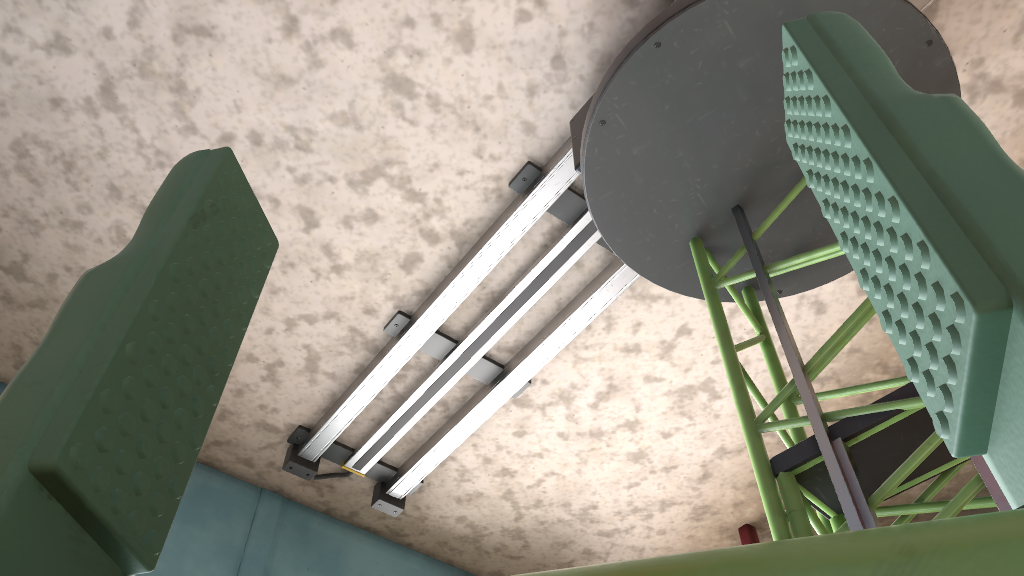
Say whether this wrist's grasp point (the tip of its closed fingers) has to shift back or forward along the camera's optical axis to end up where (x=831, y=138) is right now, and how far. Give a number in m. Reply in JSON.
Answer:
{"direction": "back", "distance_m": 0.034}

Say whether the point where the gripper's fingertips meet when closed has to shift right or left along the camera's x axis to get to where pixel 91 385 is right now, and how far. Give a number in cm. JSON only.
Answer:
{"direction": "left", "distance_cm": 4.9}

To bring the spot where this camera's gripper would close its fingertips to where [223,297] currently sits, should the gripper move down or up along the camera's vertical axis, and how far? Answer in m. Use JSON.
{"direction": "down", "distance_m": 0.028}

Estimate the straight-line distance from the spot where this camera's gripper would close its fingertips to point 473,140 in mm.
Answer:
1246

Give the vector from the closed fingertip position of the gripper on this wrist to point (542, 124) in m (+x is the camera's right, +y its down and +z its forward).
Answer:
(0.051, -0.241, 1.206)

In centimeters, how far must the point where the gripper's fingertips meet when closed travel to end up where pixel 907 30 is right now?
100.3

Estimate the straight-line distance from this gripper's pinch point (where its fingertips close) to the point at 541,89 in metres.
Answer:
1.203

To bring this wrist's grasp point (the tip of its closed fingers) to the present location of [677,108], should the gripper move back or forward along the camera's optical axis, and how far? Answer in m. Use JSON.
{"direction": "forward", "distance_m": 0.904}

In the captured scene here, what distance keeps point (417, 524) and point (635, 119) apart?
132.9 cm

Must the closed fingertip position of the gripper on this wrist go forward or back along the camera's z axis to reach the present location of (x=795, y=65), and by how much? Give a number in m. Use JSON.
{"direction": "back", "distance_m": 0.019}

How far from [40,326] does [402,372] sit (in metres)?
0.716

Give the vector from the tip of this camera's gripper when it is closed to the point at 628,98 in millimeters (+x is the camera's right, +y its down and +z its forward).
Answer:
(148, -213, 895)

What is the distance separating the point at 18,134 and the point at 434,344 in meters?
0.806

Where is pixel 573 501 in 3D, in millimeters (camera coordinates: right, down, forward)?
(148, 513, 1983)

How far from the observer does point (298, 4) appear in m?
1.226

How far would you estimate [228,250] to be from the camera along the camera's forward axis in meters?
0.135

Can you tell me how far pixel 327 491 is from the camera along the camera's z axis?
1959 mm

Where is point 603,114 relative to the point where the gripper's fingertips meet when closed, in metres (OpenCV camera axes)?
(0.118, -0.195, 0.909)

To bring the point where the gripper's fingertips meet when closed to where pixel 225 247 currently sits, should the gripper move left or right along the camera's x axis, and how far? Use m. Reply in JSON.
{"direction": "left", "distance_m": 0.046}

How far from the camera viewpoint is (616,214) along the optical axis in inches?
45.25
